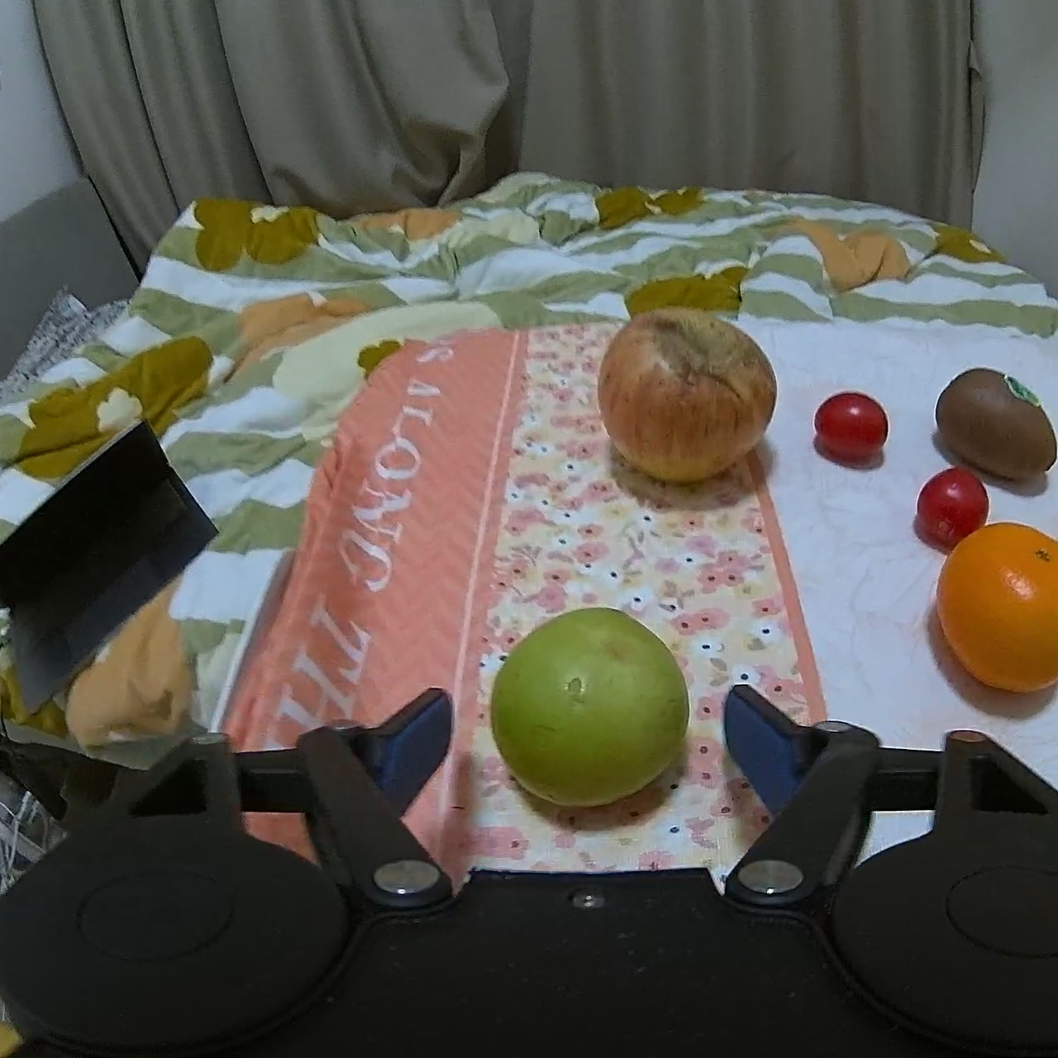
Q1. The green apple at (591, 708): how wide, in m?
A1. 0.050 m.

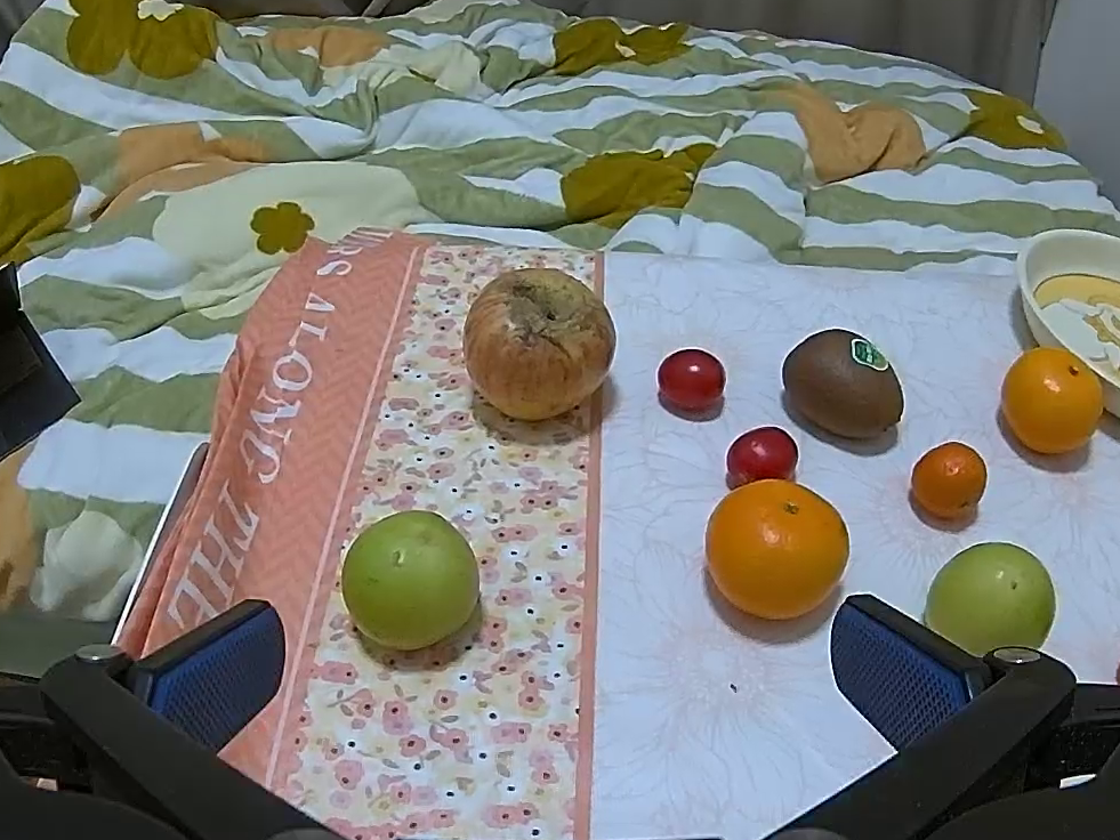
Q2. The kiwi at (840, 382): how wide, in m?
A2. 0.060 m.

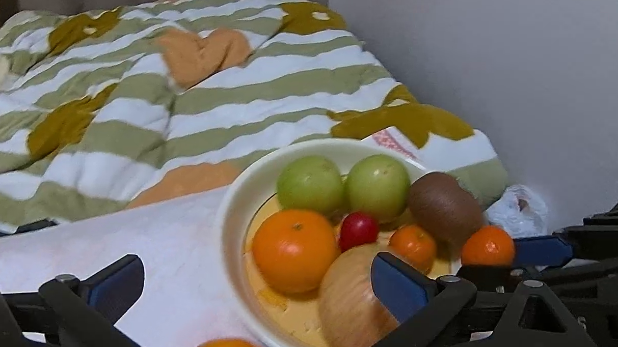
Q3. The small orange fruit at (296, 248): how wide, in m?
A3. 0.055 m.

